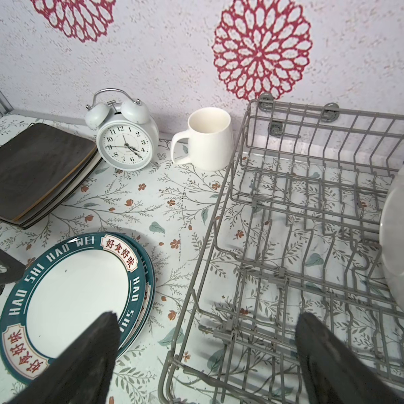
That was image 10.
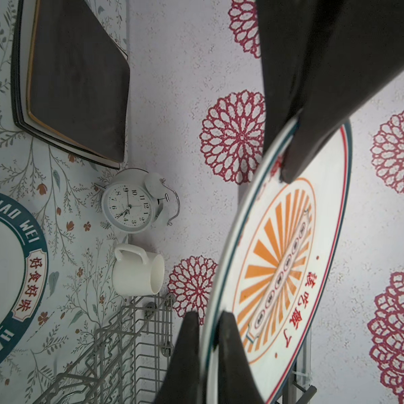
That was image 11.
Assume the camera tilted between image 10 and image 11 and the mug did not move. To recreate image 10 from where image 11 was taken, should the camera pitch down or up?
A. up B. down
B
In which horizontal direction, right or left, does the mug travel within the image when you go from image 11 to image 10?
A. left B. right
B
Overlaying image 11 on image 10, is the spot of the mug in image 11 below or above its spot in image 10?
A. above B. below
B
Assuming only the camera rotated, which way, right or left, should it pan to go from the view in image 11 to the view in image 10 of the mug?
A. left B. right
A
